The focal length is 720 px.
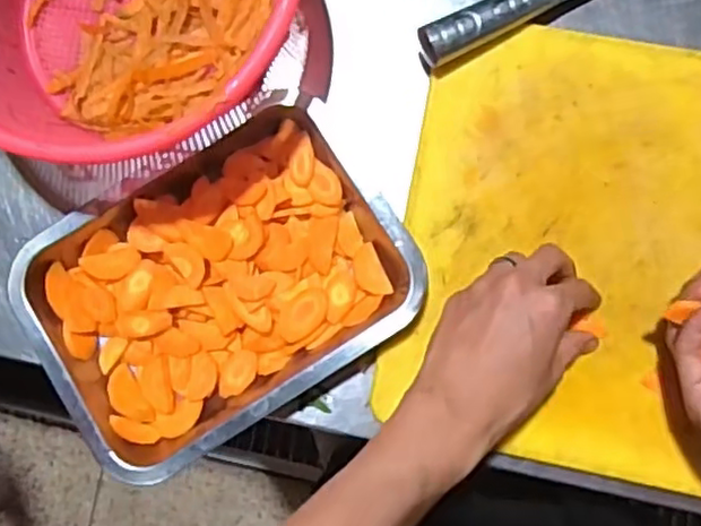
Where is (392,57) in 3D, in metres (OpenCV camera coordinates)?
(0.031, -0.156, 0.539)

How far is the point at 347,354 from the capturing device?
0.491 meters

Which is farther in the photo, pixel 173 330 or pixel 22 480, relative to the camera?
pixel 22 480

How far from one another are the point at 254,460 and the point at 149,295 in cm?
91.5

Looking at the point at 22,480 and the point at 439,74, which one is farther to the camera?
the point at 22,480

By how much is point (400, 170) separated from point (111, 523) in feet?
3.670

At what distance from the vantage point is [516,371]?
0.430 meters

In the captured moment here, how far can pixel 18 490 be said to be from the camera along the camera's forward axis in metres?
1.360

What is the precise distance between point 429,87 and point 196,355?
25.5 cm

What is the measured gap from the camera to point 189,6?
513 mm

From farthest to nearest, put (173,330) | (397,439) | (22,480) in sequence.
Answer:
(22,480)
(173,330)
(397,439)

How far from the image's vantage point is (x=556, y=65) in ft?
1.688

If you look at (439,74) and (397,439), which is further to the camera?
(439,74)

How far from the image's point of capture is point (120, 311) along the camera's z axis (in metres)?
0.502

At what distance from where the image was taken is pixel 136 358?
0.517 meters

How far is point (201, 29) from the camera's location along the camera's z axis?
1.723 feet

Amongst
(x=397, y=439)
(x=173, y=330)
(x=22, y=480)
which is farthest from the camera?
(x=22, y=480)

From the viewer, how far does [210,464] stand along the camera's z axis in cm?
136.2

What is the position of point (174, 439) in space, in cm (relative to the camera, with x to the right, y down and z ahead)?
(-12.5, 12.2, 50.9)

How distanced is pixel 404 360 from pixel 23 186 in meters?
0.311

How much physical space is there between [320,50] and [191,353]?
9.61 inches

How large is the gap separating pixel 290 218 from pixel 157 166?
100 mm

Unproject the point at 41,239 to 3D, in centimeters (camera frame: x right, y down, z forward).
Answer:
(-22.1, -1.7, 49.9)
